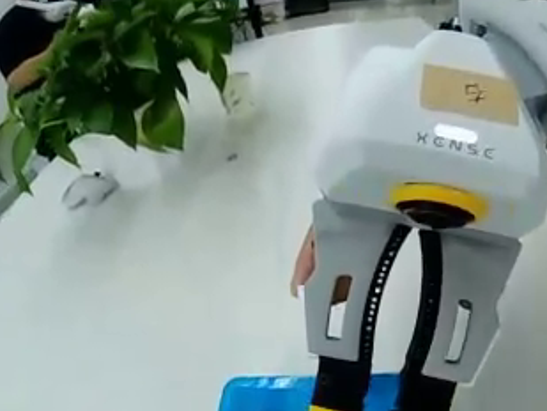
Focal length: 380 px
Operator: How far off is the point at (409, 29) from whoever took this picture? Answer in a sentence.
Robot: I'd estimate 118.3cm.
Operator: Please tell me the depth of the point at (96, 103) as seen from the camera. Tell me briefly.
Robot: Approximately 41.4cm.
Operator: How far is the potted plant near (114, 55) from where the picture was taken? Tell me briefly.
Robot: Maybe 38.7cm.
